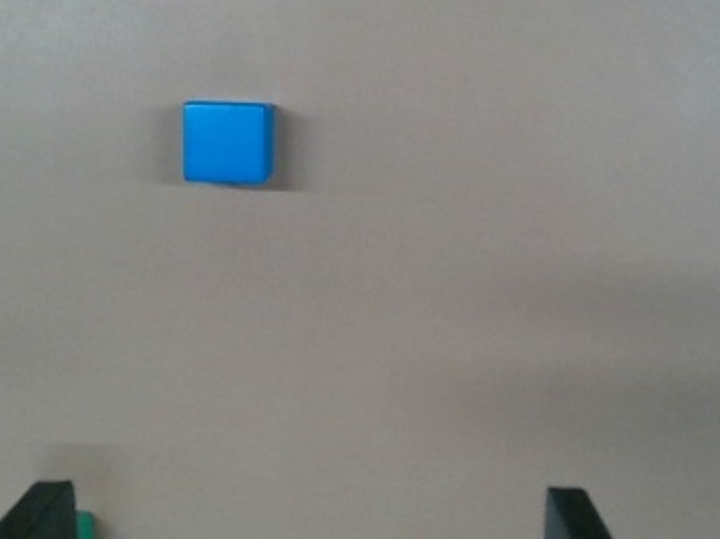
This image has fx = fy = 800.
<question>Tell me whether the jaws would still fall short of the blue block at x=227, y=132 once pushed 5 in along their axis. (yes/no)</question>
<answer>Yes.</answer>
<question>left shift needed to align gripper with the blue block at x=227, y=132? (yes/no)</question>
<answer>Yes.</answer>
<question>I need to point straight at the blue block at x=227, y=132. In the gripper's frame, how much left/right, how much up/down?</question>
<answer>2.8 in left and 2.9 in up.</answer>
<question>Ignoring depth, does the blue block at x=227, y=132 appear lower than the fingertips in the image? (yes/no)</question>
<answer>No.</answer>
